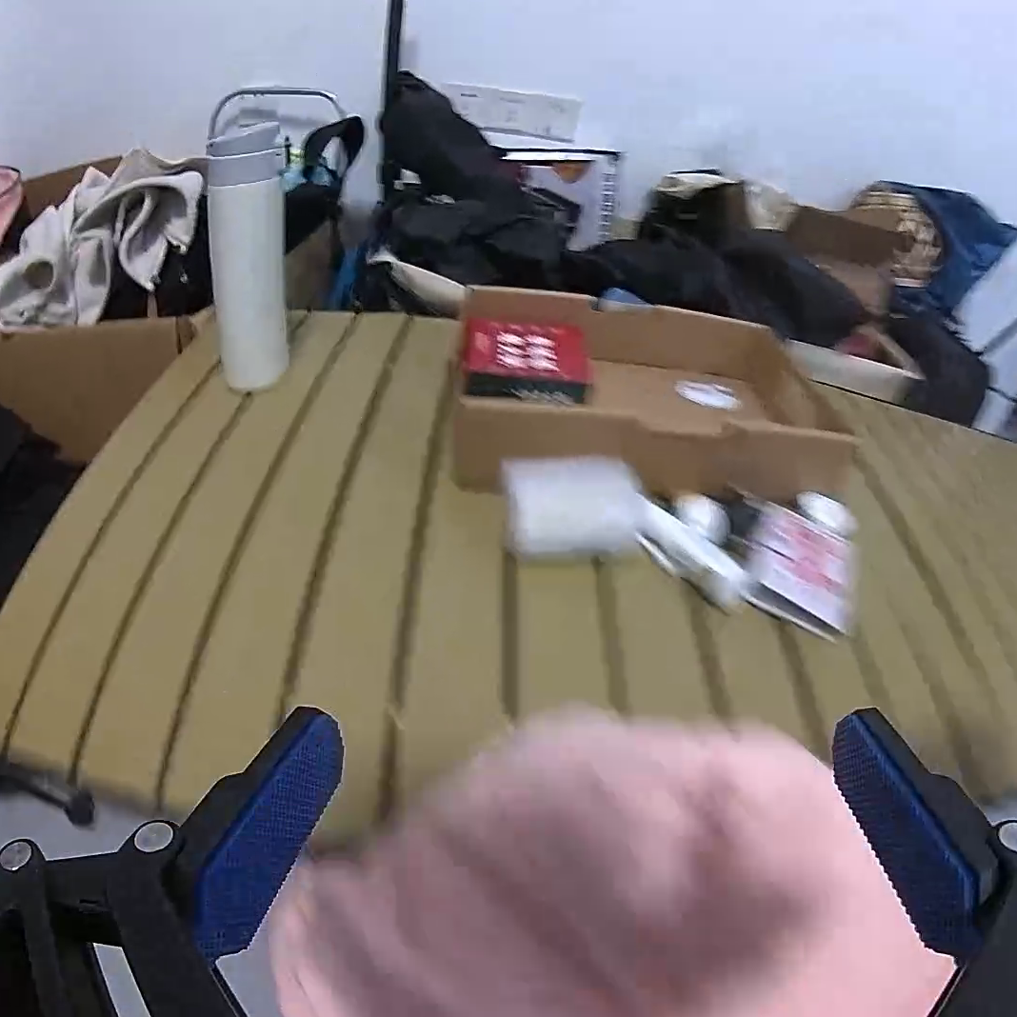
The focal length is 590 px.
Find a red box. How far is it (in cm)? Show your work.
Pixel: (508, 360)
Edge pixels: (463, 356), (589, 366)
Size in the image = sqrt((589 - 463)**2 + (366 - 356)**2) = 126 px
Physical size ~ 10.5 cm
Distance = focal length * physical size / size in the image = 590 * 10.5 / 126 = 49.2 cm
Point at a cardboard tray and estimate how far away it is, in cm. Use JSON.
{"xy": [778, 442], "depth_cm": 40.6}
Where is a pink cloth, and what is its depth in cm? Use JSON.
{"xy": [629, 949], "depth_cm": 16.1}
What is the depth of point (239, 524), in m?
0.329
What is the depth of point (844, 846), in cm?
15.8
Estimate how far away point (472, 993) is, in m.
0.156
